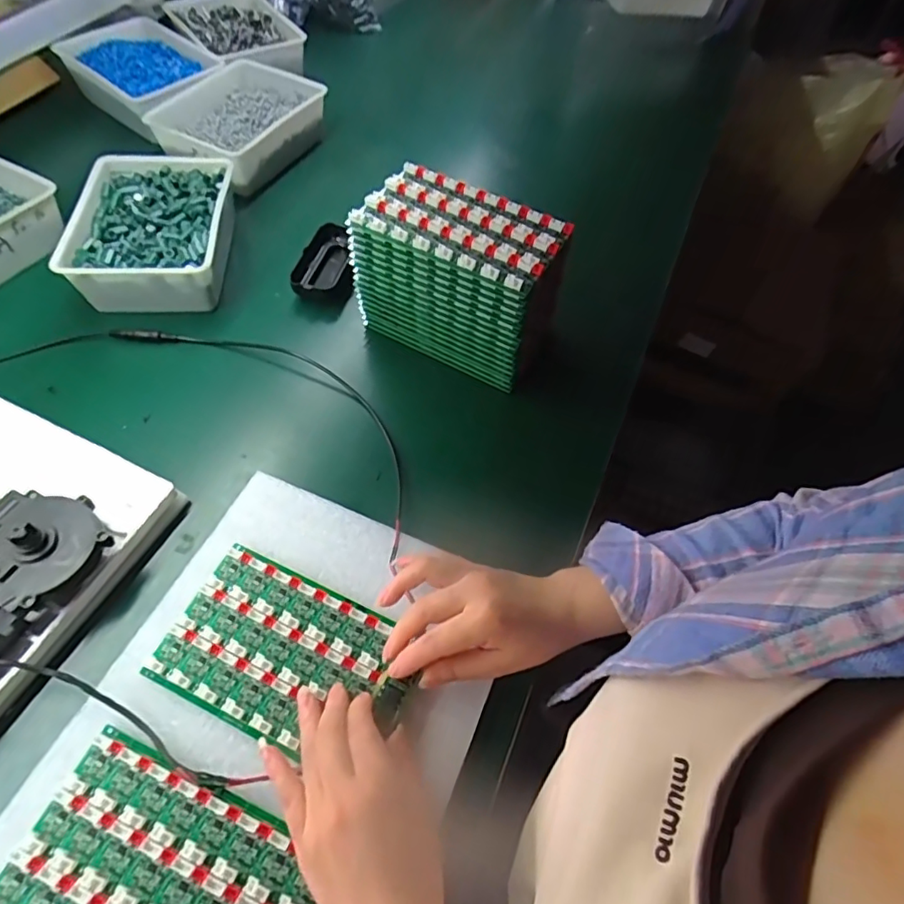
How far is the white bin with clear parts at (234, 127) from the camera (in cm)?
72.5
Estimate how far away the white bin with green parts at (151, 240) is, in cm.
59.7
